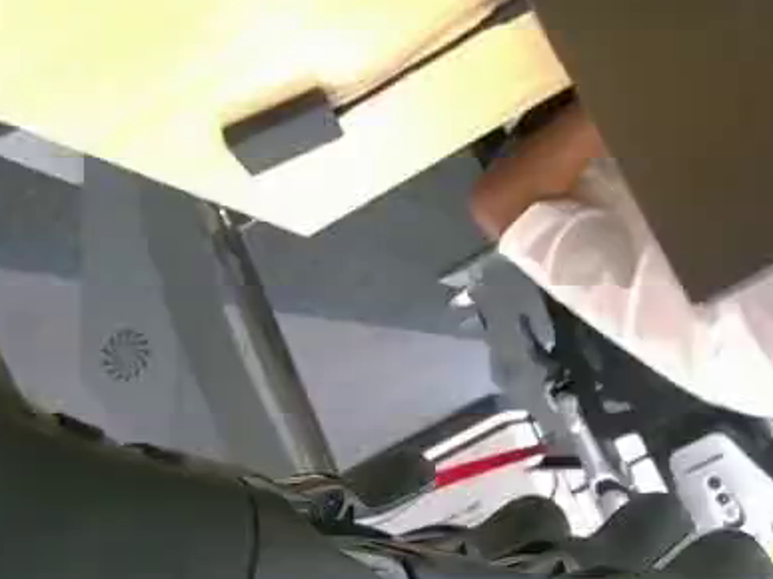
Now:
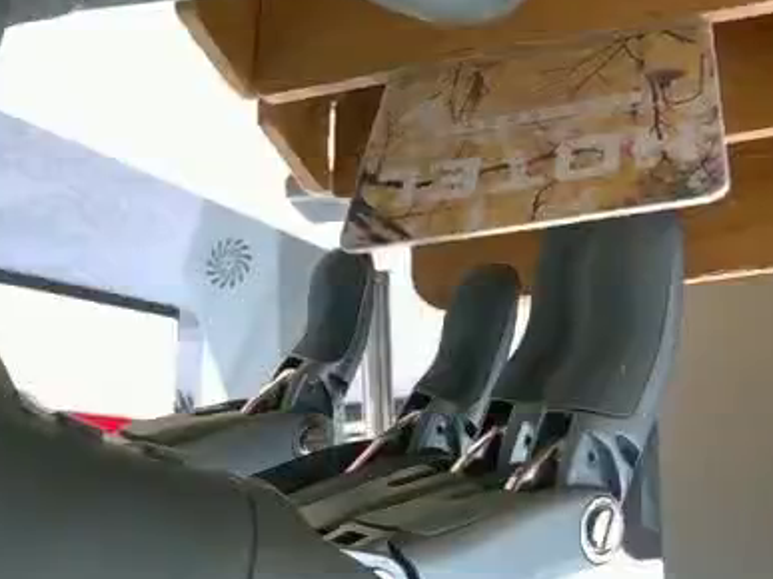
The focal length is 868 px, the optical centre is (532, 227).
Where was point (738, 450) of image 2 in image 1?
[676, 145]
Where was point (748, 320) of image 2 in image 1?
[647, 64]
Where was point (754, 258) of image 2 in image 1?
out of view
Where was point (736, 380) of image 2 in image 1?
[655, 104]
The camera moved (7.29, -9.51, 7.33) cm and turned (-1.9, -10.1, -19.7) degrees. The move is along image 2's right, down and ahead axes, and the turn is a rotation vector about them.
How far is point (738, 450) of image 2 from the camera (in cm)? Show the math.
Match in image 1: (676, 145)
Lens distortion: small
With the camera's turn undone = (676, 145) rotated by (1.9, 10.1, 19.7) degrees = (863, 195)
Parallax in y = 195 - 450 = -255 px
Pixels from centre = 195 - 227 = -32 px
Depth = (focal length * move down - pixels from centre * move ahead) / parallax = (868 * (-9.51) - (-32) * 7.33) / (-255) = (-8254.68 - (-234.56)) / (-255) = -8020.12 / (-255) = 31.5 cm
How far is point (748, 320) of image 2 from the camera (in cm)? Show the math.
Match in image 1: (647, 64)
Lens distortion: small
With the camera's turn undone = (647, 64) rotated by (1.9, 10.1, 19.7) degrees = (863, 104)
Parallax in y = 104 - 320 = -216 px
Pixels from centre = 104 - 227 = -123 px
Depth = (focal length * move down - pixels from centre * move ahead) / parallax = (868 * (-9.51) - (-123) * 7.33) / (-216) = (-8254.68 - (-901.59)) / (-216) = -7353.09 / (-216) = 34.0 cm
